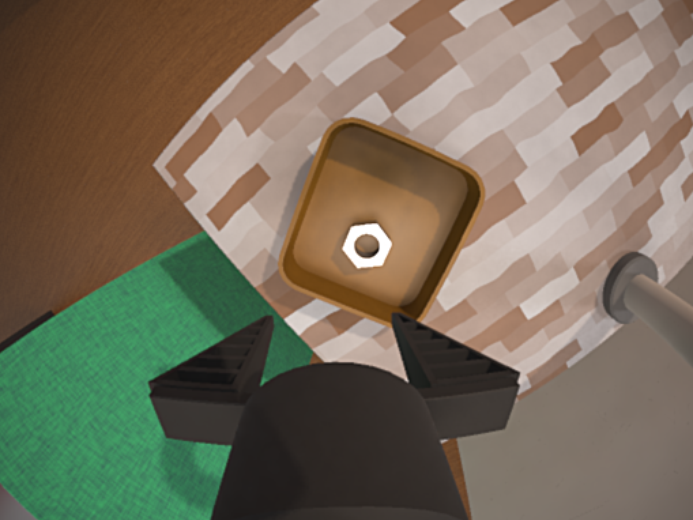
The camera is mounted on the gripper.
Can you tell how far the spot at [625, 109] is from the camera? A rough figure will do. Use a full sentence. Relative to the camera, the spot at [625, 109] sits at a depth of 25 centimetres.
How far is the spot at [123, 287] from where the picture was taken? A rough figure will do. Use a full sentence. Looking through the camera, the spot at [123, 287] is about 58 centimetres away.
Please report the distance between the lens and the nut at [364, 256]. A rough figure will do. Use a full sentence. Along the camera's viewing axis, the nut at [364, 256] is 31 centimetres out.
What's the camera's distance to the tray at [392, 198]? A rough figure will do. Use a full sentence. The tray at [392, 198] lies at roughly 30 centimetres from the camera.
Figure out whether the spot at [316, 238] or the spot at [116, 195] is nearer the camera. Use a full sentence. For the spot at [116, 195] versus the spot at [316, 238], closer to the camera is the spot at [316, 238].
